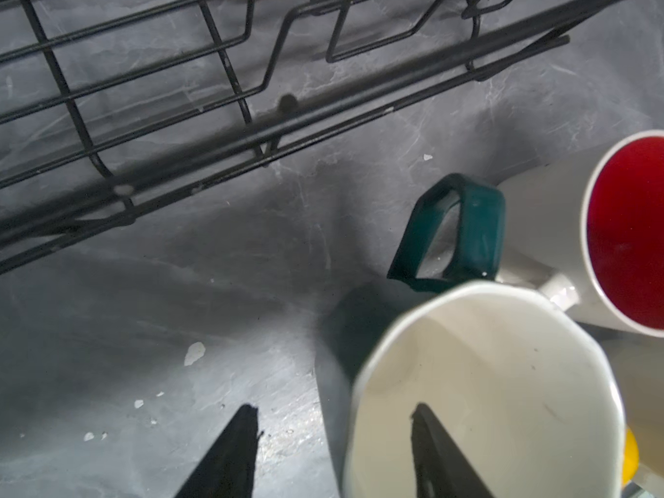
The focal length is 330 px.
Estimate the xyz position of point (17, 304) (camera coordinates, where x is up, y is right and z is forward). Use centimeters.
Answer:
(-2.6, -16.1, 16.9)

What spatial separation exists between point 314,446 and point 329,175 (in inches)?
5.82

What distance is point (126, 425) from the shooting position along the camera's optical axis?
6.93 inches

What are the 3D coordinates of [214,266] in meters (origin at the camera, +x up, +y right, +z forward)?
(-0.009, -0.066, 0.185)

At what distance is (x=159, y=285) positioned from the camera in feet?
0.591

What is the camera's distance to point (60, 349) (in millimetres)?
172

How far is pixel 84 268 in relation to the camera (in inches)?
6.87

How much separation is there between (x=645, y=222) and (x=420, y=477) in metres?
0.178

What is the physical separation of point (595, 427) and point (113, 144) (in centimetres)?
23.4

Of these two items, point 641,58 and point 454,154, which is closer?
point 454,154

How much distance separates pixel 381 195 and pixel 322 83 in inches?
2.87

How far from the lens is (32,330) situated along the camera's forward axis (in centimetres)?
17.0

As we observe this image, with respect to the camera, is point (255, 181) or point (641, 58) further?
point (641, 58)

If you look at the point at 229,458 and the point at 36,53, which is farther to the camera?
the point at 36,53

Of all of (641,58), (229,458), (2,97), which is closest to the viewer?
(229,458)

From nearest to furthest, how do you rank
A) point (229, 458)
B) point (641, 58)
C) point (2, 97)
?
point (229, 458)
point (2, 97)
point (641, 58)

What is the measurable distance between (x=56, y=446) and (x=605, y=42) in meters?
0.417

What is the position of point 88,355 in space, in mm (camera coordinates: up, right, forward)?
(-52, -127, 174)

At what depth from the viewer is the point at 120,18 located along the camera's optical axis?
176 mm

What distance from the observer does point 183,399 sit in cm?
18.1

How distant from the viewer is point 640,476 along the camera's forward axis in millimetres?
171

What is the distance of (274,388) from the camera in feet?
0.617

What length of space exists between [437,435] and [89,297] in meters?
0.182
